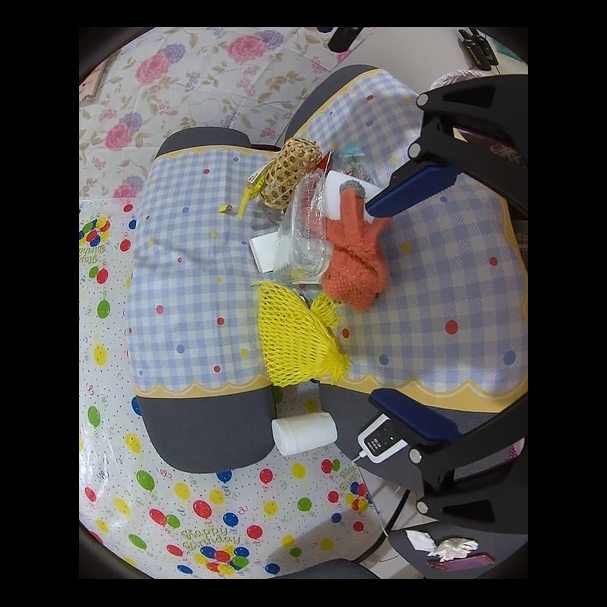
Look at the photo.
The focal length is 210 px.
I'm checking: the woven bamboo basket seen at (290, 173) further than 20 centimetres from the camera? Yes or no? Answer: yes
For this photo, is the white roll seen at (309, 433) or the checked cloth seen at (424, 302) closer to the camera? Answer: the checked cloth
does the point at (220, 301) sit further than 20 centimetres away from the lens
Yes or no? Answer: yes
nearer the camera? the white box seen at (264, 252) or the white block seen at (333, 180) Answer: the white block
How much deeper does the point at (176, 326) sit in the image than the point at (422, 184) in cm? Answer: 24.1 centimetres
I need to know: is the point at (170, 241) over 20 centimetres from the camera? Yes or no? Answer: yes
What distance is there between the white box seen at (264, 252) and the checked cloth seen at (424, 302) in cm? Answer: 32.8 centimetres
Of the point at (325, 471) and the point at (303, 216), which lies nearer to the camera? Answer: the point at (303, 216)
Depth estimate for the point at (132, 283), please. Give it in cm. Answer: 28.8 centimetres
